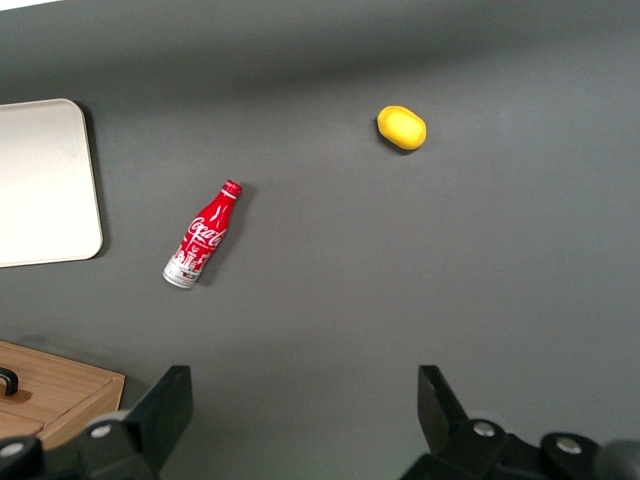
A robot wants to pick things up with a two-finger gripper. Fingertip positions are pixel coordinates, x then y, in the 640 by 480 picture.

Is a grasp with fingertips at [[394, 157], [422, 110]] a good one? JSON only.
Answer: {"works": true}

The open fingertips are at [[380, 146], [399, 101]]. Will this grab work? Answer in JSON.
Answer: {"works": true}

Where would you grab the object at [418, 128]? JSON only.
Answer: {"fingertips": [[388, 148], [413, 109]]}

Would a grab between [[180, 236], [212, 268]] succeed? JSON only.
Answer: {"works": true}

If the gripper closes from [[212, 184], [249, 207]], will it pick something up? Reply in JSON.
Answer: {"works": false, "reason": "off_balance"}

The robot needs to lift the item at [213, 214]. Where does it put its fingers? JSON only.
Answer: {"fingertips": [[189, 221], [226, 244]]}

